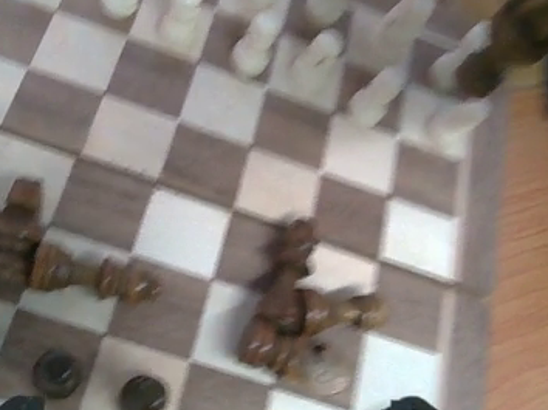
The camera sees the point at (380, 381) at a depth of 22.5 cm.
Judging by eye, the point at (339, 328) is 22.8 cm from the camera.
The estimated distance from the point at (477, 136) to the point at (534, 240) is 6.2 cm.
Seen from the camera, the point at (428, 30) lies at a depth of 29.9 cm.
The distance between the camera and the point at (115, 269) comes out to 19.6 cm.
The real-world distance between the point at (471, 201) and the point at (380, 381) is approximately 9.1 cm.
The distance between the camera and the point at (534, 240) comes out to 30.4 cm.
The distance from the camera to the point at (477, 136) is 28.3 cm.
